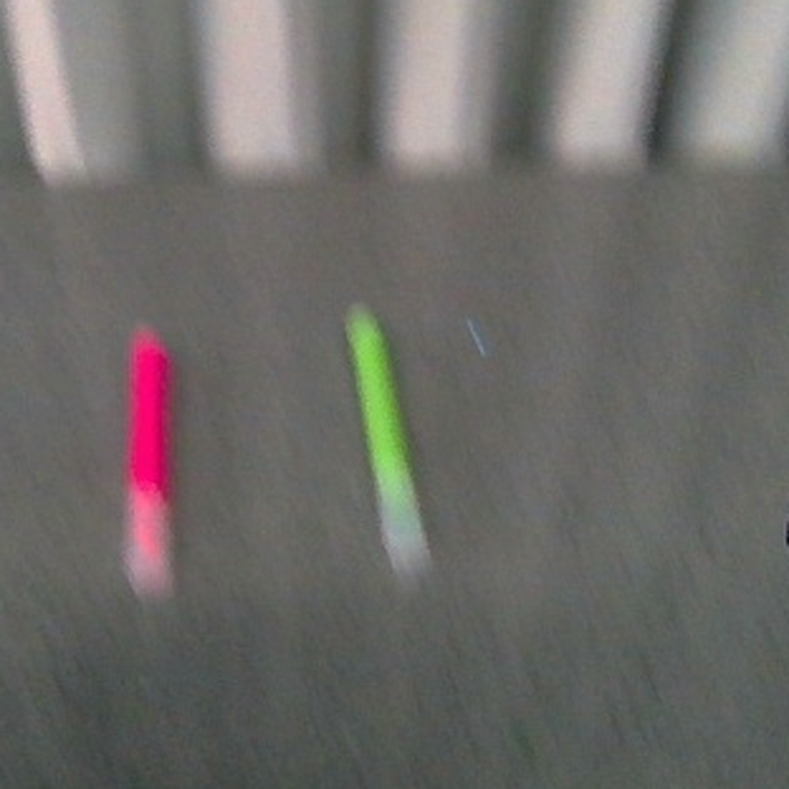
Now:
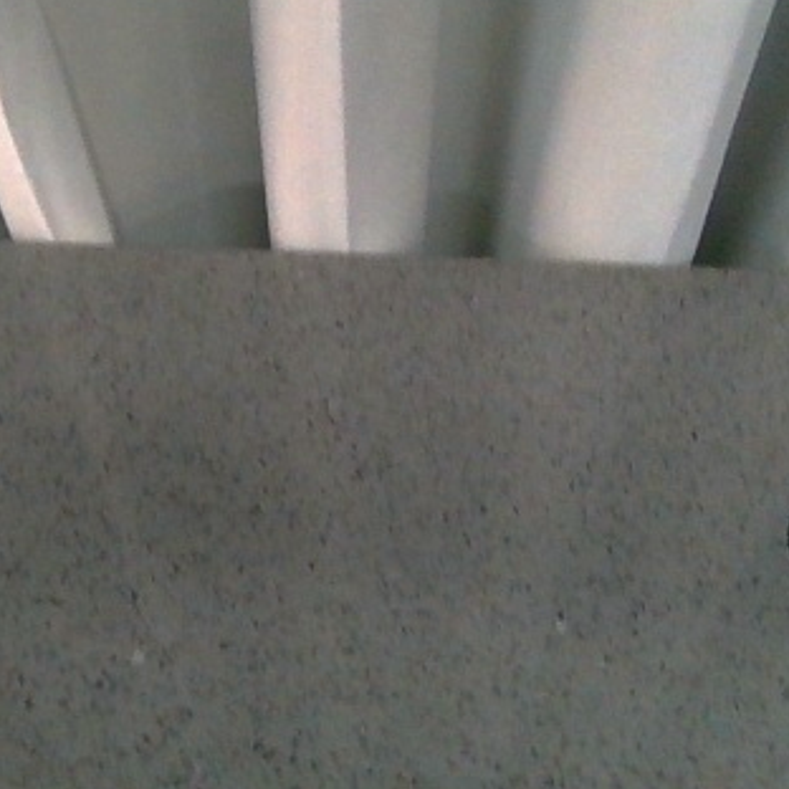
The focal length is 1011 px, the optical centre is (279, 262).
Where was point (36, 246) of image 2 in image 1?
out of view
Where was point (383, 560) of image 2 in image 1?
[82, 313]
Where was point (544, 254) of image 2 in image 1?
[222, 168]
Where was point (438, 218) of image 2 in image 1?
[150, 151]
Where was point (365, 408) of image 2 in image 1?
[84, 247]
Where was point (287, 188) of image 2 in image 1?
[36, 124]
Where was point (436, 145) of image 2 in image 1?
[136, 91]
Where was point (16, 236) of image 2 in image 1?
out of view
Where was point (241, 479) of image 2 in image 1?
out of view
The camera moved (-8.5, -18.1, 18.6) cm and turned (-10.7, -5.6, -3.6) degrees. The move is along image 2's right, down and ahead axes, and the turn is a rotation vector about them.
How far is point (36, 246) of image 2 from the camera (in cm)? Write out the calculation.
Match in image 1: out of view, so can't triangulate
Depth by eye ≈ 46.6 cm
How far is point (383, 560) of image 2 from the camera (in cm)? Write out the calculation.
Match in image 1: (82, 313)
Lens distortion: small
Without the rotation = (82, 313) rotated by (10.7, 5.6, 3.6) degrees = (185, 115)
Parallax in y = 115 − 560 = -445 px
Pixels from centre = 115 − 262 = -147 px
Depth = (focal length × move down − pixels from centre × move ahead) / parallax = (1011 × (-18.1) − (-147) × 18.6) / (-445) = (-18299.1 − (-2734.2)) / (-445) = -15564.9 / (-445) = 35.0 cm
